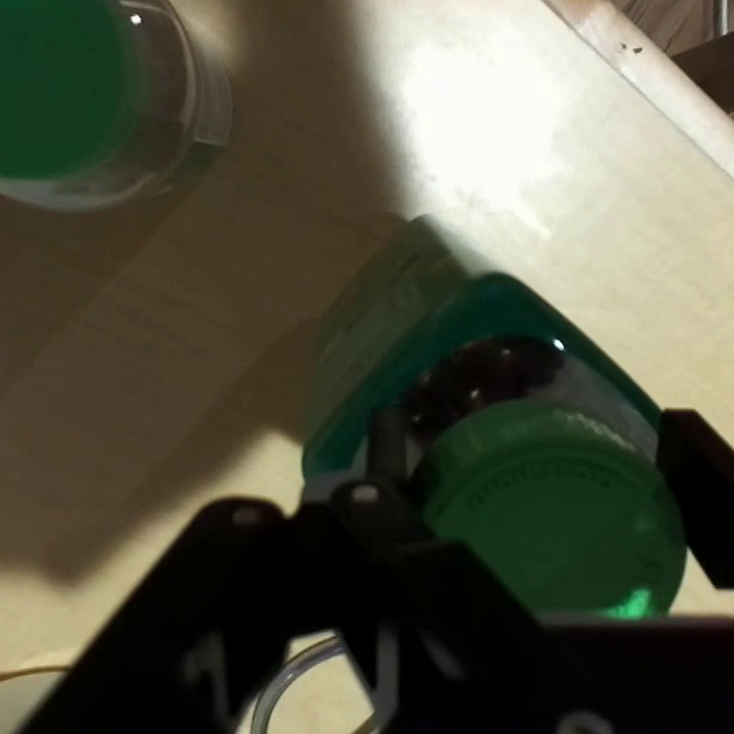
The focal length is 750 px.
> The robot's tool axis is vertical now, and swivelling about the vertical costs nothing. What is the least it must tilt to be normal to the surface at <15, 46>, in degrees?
roughly 12°
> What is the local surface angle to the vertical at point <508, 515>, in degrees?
roughly 86°
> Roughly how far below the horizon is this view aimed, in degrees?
roughly 74°
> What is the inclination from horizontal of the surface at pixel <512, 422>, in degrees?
roughly 79°
